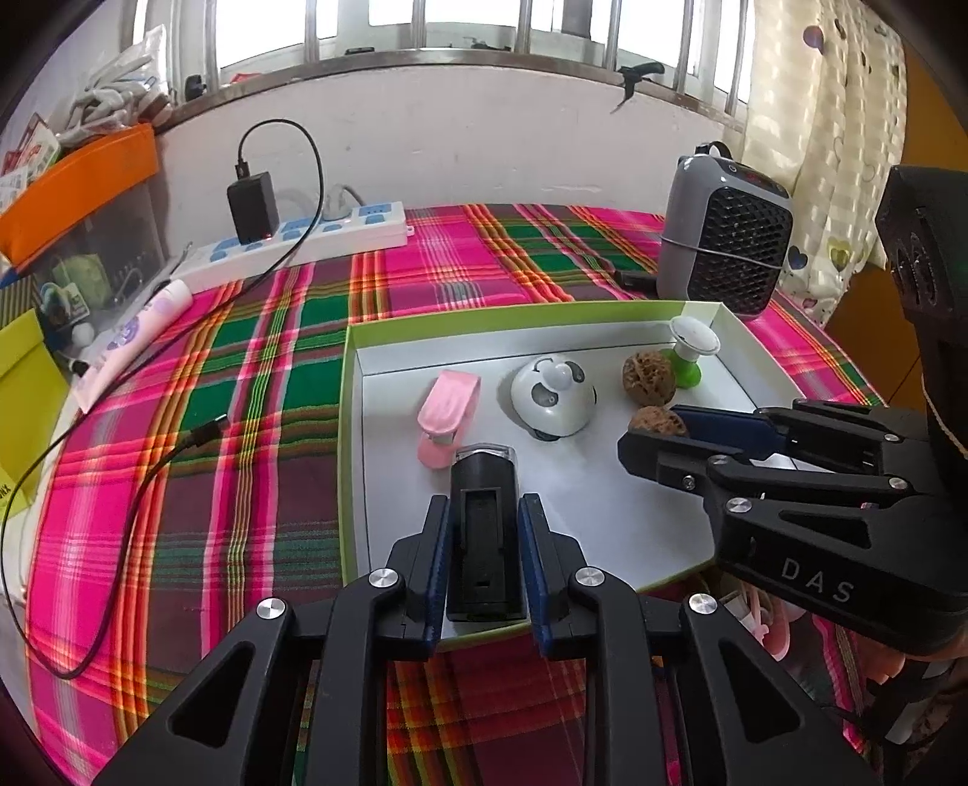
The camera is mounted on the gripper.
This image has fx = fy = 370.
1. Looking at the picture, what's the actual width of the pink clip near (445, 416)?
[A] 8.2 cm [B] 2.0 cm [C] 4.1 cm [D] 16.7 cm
[B] 2.0 cm
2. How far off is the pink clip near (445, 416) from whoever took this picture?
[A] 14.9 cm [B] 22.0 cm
[A] 14.9 cm
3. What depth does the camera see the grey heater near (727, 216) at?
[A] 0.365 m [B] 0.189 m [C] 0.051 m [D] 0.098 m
[B] 0.189 m
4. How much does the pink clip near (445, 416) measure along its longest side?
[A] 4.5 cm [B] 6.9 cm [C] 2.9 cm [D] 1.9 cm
[A] 4.5 cm
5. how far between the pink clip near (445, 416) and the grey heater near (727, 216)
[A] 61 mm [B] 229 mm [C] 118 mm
[B] 229 mm
